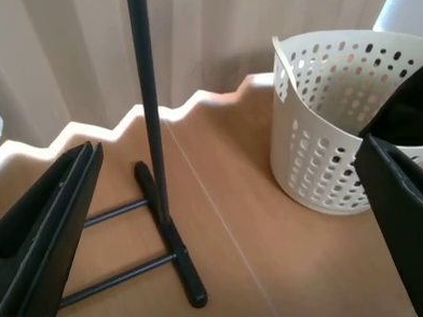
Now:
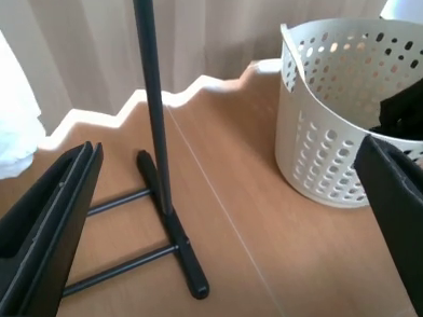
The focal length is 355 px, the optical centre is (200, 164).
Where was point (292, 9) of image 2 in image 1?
[287, 23]
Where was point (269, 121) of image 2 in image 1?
[264, 132]
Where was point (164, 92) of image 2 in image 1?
[162, 106]
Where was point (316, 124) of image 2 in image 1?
[309, 132]
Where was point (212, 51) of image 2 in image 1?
[208, 65]
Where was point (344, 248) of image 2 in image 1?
[341, 255]
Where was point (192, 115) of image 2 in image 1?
[189, 129]
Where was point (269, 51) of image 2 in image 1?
[264, 65]
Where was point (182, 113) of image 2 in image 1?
[180, 127]
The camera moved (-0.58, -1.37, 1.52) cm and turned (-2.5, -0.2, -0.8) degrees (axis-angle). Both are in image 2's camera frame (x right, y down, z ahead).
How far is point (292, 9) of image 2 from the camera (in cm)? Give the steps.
Match in image 1: (287, 23)
Lens distortion: small
With the camera's turn undone = (287, 23) rotated by (2.5, 0.2, 0.8) degrees = (292, 6)
Disparity in y = 6 − 9 = -3 px, too small to triangulate
Depth by eye ≈ 100.4 cm
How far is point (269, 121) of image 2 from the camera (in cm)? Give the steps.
Match in image 1: (264, 132)
Lens distortion: small
With the camera's turn undone = (264, 132) rotated by (2.5, 0.2, 0.8) degrees = (266, 117)
Disparity in y = 117 − 121 = -4 px, too small to triangulate
Depth by eye ≈ 104.9 cm
